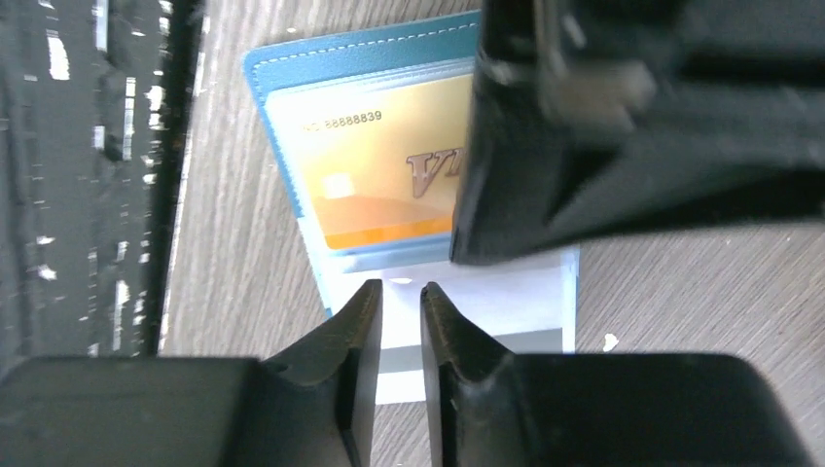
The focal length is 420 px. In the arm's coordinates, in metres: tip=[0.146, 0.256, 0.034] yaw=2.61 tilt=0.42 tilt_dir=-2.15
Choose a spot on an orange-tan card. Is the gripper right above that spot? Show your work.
Orange-tan card: pixel (371, 143)
Spot straight below the gripper: (398, 275)
Gap right in the picture ≈ -0.008 m
Gap up in the picture ≈ 0.051 m
Picture right, in the arm's axes = (cos(yaw), sin(yaw)) = (cos(2.61), sin(2.61)) = (-0.862, 0.507)
Picture up, in the arm's axes = (-sin(yaw), cos(yaw)) = (-0.507, -0.862)
Move = gap right × picture right + gap up × picture up = -0.008 × (-0.862, 0.507) + 0.051 × (-0.507, -0.862) = (-0.019, -0.048) m
New position = tip + move = (0.146, 0.256) + (-0.019, -0.048) = (0.127, 0.208) m
Length of the move = √((-0.019)² + (-0.048)²) = 0.052 m
Lined up (within 0.02 m)? 0.052 ≥ 0.02, so no
